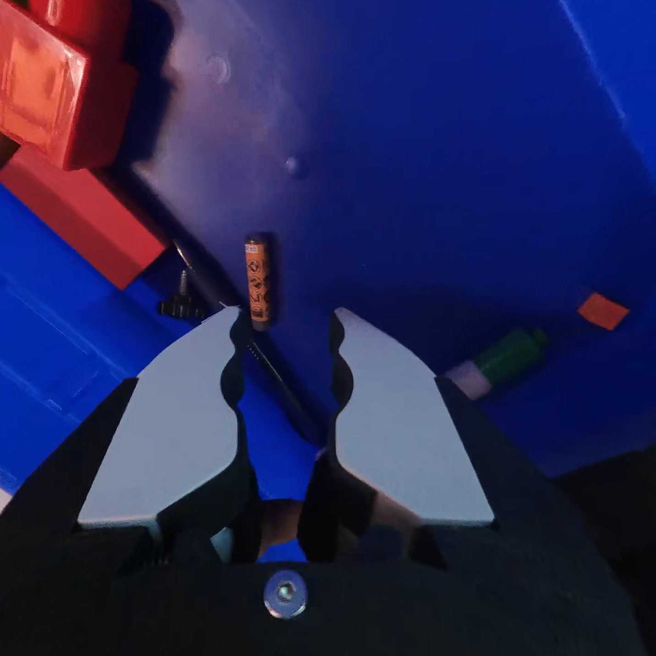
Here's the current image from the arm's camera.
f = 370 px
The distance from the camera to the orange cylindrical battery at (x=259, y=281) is 160 millimetres.
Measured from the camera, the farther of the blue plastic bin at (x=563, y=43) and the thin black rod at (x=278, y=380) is the thin black rod.
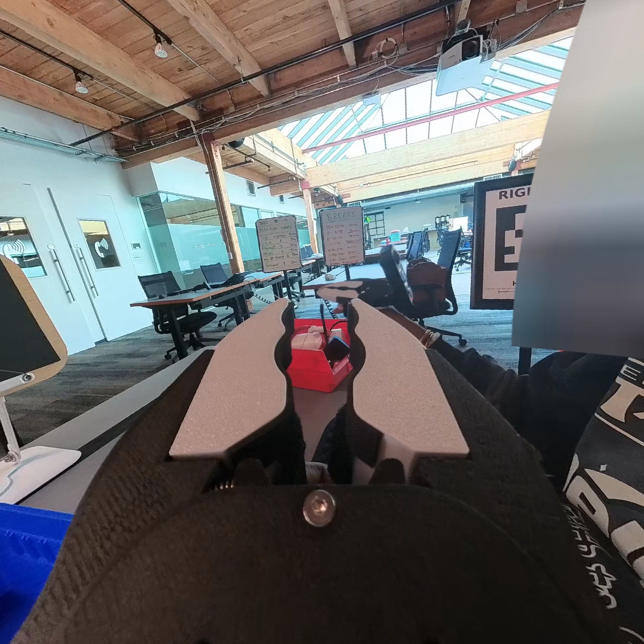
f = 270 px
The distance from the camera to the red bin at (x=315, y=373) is 560 millimetres.
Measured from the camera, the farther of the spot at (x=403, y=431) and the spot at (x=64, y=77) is the spot at (x=64, y=77).
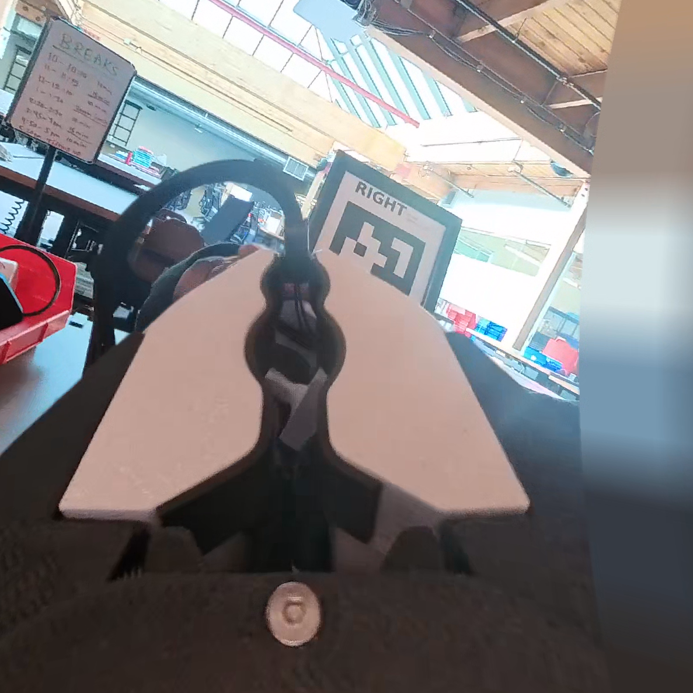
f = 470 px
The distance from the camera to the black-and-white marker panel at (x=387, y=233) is 749 millimetres.
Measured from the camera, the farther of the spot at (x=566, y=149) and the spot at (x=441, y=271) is the spot at (x=566, y=149).
